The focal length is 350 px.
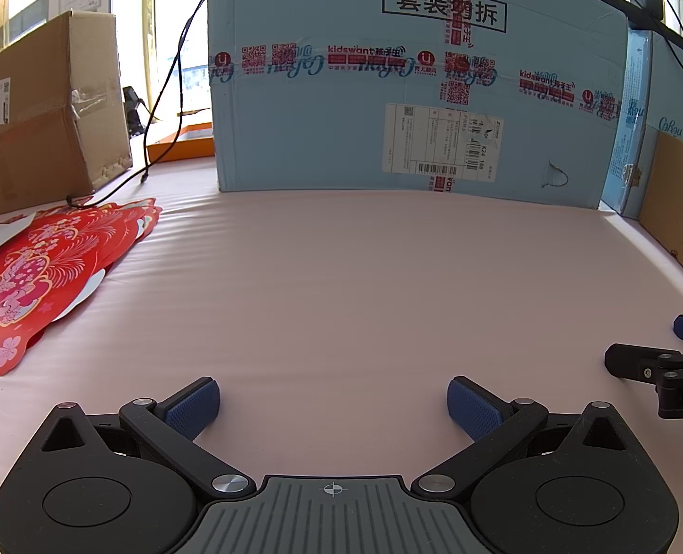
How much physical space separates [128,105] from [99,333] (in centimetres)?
78.8

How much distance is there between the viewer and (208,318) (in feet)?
0.63

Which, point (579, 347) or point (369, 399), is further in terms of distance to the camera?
point (579, 347)

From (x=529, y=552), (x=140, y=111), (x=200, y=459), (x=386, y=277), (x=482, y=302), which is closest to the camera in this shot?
(x=529, y=552)

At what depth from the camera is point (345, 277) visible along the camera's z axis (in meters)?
0.23

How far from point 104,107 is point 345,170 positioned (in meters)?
0.39

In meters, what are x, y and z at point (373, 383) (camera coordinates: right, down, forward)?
(0.015, 0.049, 0.156)

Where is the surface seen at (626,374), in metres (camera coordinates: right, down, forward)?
(0.160, 0.051, 0.143)

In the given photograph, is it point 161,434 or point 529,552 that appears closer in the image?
point 529,552

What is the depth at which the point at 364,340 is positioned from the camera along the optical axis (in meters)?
0.18

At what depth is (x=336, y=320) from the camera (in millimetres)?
192

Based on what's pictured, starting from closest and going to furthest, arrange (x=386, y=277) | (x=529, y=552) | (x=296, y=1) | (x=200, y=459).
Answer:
(x=529, y=552)
(x=200, y=459)
(x=386, y=277)
(x=296, y=1)

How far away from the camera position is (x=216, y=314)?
0.19 m

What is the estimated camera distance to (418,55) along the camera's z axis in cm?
28.5

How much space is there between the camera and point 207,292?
21.2 centimetres

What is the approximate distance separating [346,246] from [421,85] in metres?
0.19

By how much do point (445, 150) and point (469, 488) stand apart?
13.44 inches

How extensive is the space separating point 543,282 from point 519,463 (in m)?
0.20

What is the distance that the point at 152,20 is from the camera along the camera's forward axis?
4.738 ft

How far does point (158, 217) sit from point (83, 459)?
0.30 metres

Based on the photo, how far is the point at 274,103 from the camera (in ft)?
1.02

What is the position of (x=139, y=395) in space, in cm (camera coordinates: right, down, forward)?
(-9.7, 5.6, 14.2)
